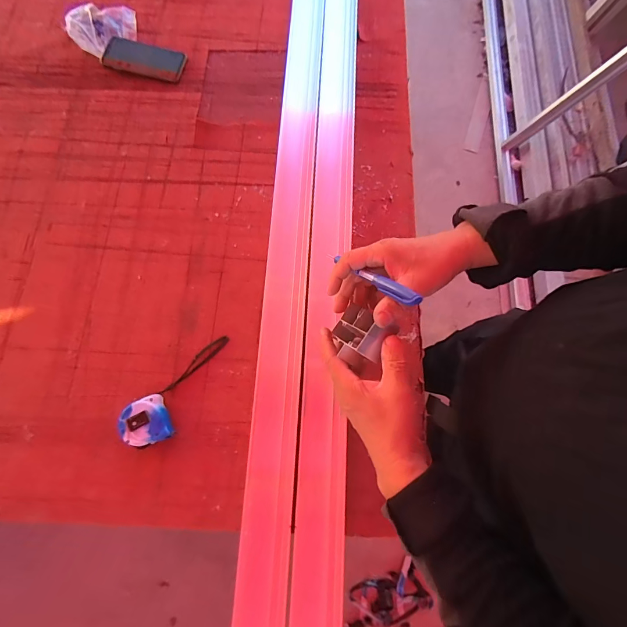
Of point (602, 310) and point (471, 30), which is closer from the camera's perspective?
point (602, 310)

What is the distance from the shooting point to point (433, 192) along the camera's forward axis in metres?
1.44

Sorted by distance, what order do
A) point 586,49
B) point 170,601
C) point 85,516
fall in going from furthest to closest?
point 586,49
point 170,601
point 85,516

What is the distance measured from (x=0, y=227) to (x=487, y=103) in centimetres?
190.1

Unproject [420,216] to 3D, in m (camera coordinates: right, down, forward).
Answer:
(0.445, -0.403, 1.445)

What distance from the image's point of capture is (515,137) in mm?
1449

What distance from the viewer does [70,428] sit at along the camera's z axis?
0.55m

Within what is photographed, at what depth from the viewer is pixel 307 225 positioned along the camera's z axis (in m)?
0.65

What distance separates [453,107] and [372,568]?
1884mm

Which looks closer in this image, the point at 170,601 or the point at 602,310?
the point at 602,310

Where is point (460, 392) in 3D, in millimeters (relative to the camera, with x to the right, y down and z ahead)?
(187, 100, 441)

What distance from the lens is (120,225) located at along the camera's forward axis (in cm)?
64.0

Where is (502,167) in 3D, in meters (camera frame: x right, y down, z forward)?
(0.821, -0.635, 1.505)

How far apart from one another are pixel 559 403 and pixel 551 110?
1521 mm

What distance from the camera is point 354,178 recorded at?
0.67 m

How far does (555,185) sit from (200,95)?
149.6cm

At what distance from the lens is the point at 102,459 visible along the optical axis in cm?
53.4

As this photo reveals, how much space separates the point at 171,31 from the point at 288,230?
1.833 feet

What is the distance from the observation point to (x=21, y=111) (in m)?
0.71

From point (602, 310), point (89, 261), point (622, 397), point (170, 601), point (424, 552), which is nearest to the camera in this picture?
point (622, 397)

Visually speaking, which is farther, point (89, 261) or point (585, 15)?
point (585, 15)

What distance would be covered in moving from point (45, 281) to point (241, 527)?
532 mm

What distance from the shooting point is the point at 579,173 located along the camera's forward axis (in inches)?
58.45
